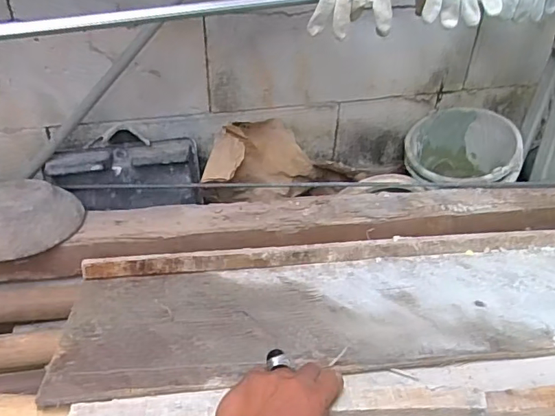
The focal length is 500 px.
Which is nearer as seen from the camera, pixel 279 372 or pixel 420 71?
pixel 279 372

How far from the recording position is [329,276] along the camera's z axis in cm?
82.5

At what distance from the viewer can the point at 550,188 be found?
3.421 ft

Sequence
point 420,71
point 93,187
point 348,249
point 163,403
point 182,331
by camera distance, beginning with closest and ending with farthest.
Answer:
point 163,403 < point 182,331 < point 348,249 < point 93,187 < point 420,71

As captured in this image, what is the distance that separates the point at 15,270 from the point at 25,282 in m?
0.030

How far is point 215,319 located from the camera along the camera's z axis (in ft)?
2.298

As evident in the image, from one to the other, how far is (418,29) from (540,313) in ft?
2.042

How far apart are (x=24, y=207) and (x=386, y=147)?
2.677 feet

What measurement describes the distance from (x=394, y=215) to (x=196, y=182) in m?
0.406

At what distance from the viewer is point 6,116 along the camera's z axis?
0.980 metres

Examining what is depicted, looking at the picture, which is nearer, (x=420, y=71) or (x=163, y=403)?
(x=163, y=403)

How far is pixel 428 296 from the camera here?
0.775 metres

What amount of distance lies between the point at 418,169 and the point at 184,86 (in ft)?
1.743

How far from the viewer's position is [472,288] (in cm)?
80.1

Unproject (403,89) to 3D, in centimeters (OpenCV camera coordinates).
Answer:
(29.7, -27.7, 115.2)

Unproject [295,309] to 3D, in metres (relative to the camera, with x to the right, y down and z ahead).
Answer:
(0.027, 0.149, 0.724)

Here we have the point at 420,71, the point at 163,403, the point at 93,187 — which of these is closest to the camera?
the point at 163,403

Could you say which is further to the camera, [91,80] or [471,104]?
[471,104]

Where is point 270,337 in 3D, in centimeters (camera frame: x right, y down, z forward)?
(-0.7, 17.1, 65.6)

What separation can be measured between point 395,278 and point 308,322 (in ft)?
0.677

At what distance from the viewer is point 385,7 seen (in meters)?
0.769

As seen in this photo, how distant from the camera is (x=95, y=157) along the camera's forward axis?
98.7 centimetres

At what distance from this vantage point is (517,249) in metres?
0.937
